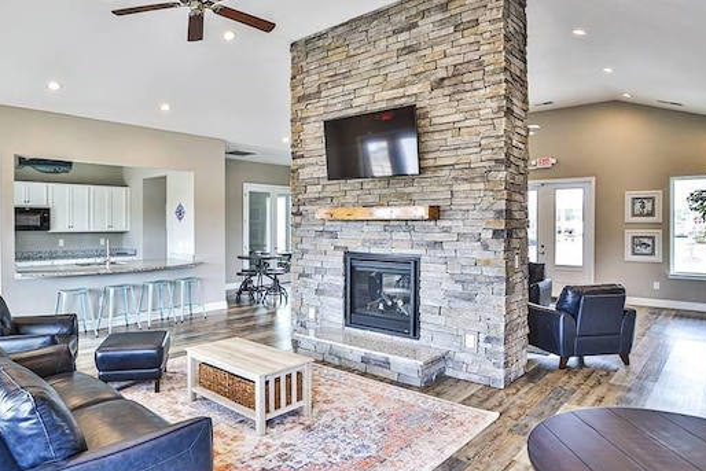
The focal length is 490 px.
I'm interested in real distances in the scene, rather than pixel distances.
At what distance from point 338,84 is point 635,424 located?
13.8 ft

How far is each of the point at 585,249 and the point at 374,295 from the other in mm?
5467

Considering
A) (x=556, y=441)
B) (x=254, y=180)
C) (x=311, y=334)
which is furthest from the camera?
(x=254, y=180)

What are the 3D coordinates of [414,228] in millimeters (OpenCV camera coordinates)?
(585, -69, 4781)

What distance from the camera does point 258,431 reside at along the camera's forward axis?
3.22 meters

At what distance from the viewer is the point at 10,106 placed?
5493mm

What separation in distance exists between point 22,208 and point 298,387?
628cm

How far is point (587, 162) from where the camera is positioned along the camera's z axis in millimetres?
8870

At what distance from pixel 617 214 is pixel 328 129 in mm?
5964

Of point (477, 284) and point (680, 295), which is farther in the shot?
point (680, 295)

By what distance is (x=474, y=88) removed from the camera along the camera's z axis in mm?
4352

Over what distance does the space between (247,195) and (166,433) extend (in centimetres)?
893

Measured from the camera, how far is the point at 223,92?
21.2 ft

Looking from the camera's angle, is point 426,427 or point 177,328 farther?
point 177,328

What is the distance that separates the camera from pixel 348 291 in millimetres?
5286

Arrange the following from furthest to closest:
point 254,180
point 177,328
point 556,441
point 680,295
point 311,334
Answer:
point 254,180, point 680,295, point 177,328, point 311,334, point 556,441

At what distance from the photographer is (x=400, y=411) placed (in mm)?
3723

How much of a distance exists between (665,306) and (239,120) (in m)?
7.52

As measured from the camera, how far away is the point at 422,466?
2.90 meters

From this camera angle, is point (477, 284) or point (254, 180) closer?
point (477, 284)

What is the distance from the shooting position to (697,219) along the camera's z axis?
8069 mm

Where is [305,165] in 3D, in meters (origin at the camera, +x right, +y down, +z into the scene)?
(-0.56, -0.82, 5.65)

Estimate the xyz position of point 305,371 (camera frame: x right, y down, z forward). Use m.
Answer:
(-0.35, 0.98, 3.51)
